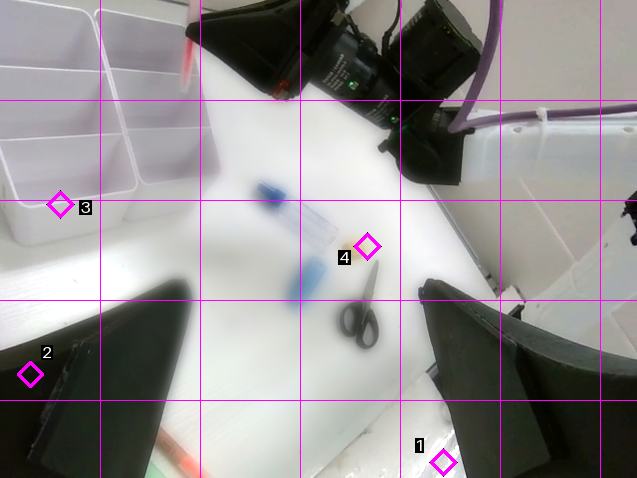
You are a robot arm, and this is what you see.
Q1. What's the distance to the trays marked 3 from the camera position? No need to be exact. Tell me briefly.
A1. 12 in from the camera.

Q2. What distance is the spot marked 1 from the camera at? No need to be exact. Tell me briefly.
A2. Depth: 20 in.

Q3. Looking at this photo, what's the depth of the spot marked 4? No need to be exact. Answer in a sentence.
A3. That's 25 in.

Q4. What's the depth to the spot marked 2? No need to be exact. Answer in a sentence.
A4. That's 3 in.

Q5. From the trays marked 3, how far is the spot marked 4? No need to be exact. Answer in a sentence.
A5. It comes to 17 in.

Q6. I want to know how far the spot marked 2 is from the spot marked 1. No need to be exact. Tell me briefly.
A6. Roughly 22 in.

